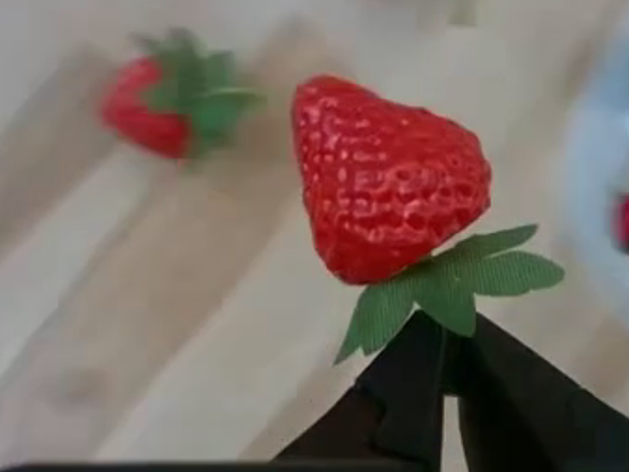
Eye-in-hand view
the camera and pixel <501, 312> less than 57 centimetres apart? yes
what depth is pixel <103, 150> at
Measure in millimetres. It's 222 millimetres away.
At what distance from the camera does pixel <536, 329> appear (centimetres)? The camera is 26.6 centimetres from pixel <536, 329>.
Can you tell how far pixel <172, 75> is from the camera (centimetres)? Estimated at 19.1 centimetres.
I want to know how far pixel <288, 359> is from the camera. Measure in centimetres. Depth: 25.9 centimetres.
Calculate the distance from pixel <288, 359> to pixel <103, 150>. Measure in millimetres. Around 110 millimetres, point to point.
